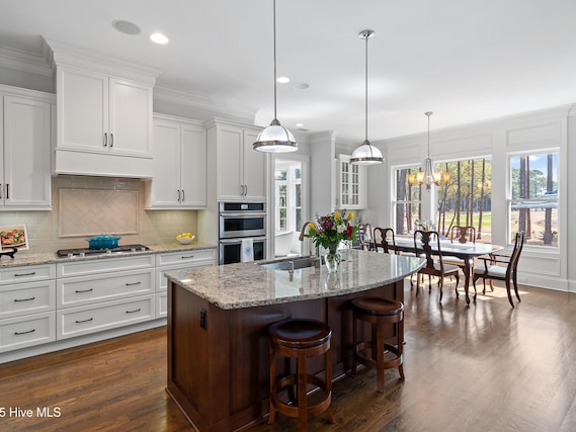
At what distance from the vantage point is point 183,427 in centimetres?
219

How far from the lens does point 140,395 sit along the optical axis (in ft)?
8.42

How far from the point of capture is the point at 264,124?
6.27 m

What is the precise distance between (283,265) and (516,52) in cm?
314

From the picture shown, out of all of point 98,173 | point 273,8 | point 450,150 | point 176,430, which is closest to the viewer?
point 176,430

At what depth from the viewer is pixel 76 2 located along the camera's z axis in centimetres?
264

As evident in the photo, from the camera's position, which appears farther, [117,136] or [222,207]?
[222,207]

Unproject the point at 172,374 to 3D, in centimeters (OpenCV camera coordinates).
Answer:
(-85, 117, 254)

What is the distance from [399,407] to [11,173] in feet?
12.9

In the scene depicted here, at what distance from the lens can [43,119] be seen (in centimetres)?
347

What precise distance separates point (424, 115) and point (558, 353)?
12.9 ft

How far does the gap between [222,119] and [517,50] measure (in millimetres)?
3312

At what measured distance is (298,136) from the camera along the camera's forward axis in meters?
7.15

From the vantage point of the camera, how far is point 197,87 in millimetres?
4477

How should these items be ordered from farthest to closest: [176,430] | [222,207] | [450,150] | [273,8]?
[450,150], [222,207], [273,8], [176,430]

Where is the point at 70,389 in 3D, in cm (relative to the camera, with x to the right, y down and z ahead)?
(-167, 133, 266)

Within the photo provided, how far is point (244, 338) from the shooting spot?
7.11ft

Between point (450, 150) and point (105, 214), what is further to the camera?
point (450, 150)

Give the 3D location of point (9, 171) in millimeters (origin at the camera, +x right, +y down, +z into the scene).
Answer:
(-2641, -423, 3308)

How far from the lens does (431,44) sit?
324 cm

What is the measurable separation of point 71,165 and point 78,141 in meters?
0.25

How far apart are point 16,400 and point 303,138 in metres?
6.02
